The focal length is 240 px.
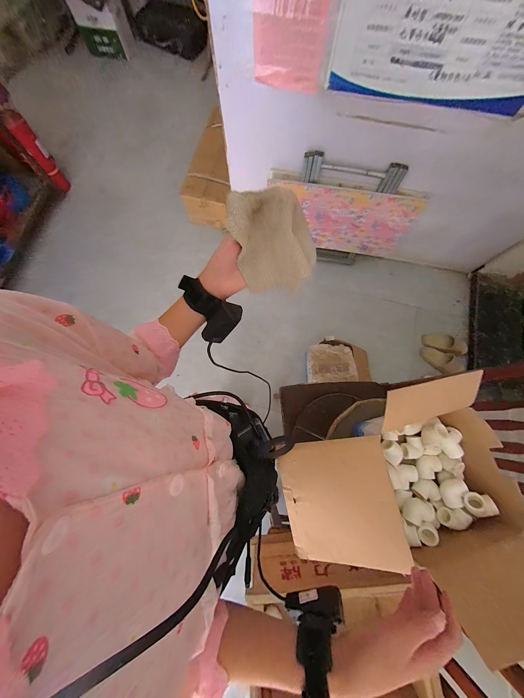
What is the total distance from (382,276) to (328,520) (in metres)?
1.310

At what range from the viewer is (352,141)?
0.839 meters

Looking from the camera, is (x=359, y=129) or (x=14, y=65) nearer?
(x=359, y=129)

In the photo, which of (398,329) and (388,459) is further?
(398,329)

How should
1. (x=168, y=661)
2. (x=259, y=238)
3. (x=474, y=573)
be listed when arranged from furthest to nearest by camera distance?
(x=474, y=573) > (x=259, y=238) > (x=168, y=661)

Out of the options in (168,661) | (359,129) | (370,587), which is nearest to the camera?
(168,661)

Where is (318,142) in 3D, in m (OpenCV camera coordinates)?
(0.207, -0.761, 0.869)

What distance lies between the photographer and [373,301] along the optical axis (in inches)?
52.49

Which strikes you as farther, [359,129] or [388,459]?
[359,129]

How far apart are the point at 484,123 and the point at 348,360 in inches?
35.99

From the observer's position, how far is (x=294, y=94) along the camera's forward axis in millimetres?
761

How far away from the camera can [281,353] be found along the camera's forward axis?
1287 millimetres

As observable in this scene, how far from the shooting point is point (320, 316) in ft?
4.310

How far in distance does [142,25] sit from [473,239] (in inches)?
86.51

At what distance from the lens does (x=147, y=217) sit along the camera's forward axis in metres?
1.418

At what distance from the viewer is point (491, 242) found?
1.131m

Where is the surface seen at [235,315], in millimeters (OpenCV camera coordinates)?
(-38, -48, 334)

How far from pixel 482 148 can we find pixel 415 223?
0.349 metres

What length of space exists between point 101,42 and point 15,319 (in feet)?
7.988

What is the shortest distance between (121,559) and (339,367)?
1.116m

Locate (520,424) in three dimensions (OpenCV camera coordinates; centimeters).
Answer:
(58.8, 17.1, 53.7)

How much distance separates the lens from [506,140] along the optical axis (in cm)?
76.1

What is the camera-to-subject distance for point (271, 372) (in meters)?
1.242
